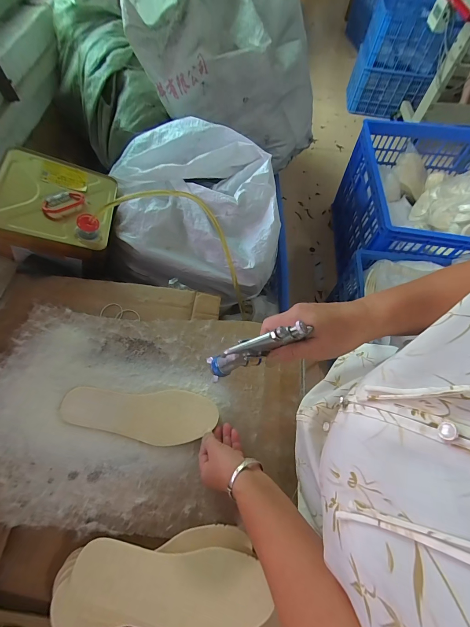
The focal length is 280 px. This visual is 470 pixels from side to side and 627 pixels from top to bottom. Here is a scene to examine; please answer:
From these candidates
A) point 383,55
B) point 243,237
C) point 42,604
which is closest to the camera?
point 42,604

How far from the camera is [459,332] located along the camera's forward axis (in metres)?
0.216

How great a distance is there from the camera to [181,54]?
2.605 feet

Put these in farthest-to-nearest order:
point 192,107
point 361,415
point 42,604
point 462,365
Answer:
1. point 192,107
2. point 42,604
3. point 361,415
4. point 462,365

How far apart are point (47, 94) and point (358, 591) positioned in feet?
4.760

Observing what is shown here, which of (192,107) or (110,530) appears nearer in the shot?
(110,530)

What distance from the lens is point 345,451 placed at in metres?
0.242

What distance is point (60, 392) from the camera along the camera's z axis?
1.640 feet

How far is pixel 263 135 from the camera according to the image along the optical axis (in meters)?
0.991

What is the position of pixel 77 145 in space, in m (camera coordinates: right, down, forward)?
(-0.619, -0.657, 1.102)

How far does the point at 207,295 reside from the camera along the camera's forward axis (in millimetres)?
633

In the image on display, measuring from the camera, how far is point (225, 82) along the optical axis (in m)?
0.852

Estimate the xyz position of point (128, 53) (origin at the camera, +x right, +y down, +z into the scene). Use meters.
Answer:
(-0.341, -0.830, 0.898)

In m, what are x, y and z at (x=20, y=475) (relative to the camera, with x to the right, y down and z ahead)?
(-0.338, 0.256, 0.444)

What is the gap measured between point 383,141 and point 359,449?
1.671 meters

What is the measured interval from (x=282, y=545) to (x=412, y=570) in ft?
0.573

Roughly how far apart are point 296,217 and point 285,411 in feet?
4.670

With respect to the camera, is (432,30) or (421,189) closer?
(421,189)

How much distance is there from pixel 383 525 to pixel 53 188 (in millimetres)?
835

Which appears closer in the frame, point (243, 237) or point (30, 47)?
point (243, 237)

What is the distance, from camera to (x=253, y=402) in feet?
1.766

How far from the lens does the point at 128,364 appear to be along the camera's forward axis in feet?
1.774

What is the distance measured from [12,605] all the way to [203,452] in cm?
32.1
